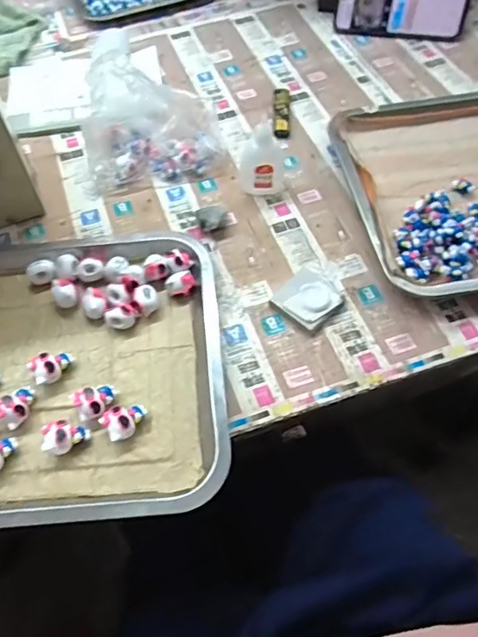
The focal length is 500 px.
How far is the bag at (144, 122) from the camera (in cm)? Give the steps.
Opposite edges: (117, 28), (117, 190)
True size: about 17.6 cm
Apparent size = 190 - 28 = 162 px
Distance from the camera = focal length * true size / apparent size = 500 * 17.6 / 162 = 54.3 cm
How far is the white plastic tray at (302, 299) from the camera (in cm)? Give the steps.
Opposite edges: (288, 317), (329, 276)
True size: about 5.4 cm
Apparent size = sqrt((329 - 288)^2 + (317 - 276)^2) = 58 px
Distance from the camera = focal length * true size / apparent size = 500 * 5.4 / 58 = 46.6 cm
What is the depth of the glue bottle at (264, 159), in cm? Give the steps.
Opposite edges: (260, 124), (263, 196)
True size: about 7.5 cm
Apparent size = sqrt((263 - 260)^2 + (196 - 124)^2) = 72 px
Distance from the camera = focal length * true size / apparent size = 500 * 7.5 / 72 = 52.1 cm
